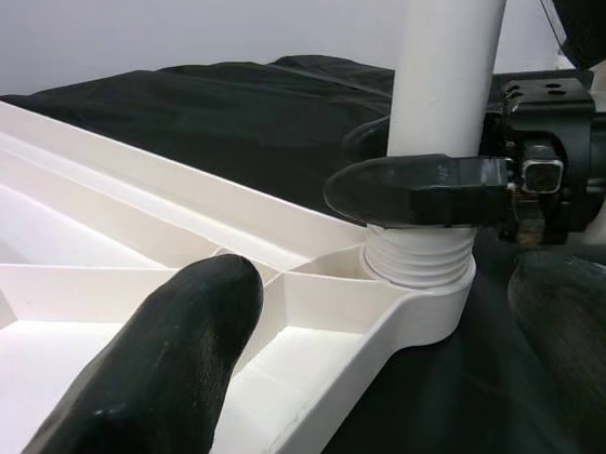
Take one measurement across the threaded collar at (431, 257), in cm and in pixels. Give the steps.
Real size ≈ 4.9 cm
Edges: (360, 257), (473, 258)
Apparent size = √((473 - 360)² + (258 - 257)²) = 113 px
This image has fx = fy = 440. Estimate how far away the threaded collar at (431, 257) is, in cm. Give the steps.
Distance from the camera = focal length · real size / apparent size = 440 · 4.9 / 113 = 19.1 cm
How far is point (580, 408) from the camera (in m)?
0.073
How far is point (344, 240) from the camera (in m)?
0.218
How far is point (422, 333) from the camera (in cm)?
19.4
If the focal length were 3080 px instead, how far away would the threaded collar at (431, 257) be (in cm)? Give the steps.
Distance from the camera = focal length · real size / apparent size = 3080 · 4.9 / 113 = 133.6 cm
